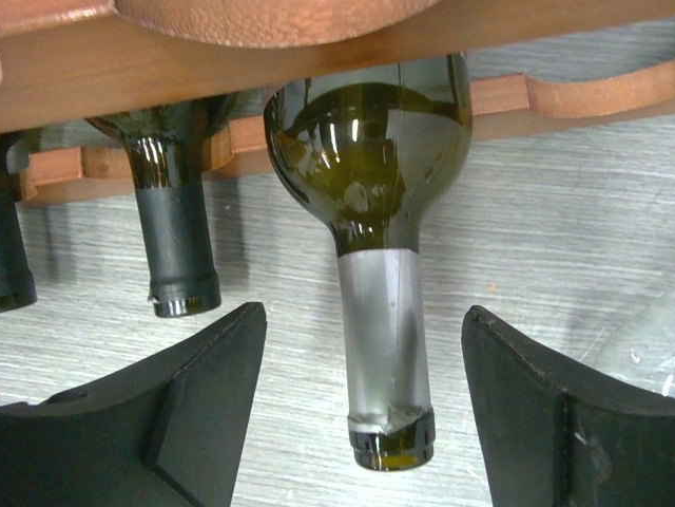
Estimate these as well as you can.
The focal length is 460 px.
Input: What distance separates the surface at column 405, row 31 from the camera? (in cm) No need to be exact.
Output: 10 cm
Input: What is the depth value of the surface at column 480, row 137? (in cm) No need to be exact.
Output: 21 cm
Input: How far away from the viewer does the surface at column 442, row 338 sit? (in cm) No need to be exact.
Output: 22 cm
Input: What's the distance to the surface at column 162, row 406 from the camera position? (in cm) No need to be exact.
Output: 8 cm
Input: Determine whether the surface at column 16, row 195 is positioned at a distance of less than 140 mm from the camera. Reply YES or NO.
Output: NO
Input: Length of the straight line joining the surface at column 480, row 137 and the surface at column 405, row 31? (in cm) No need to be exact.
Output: 12 cm
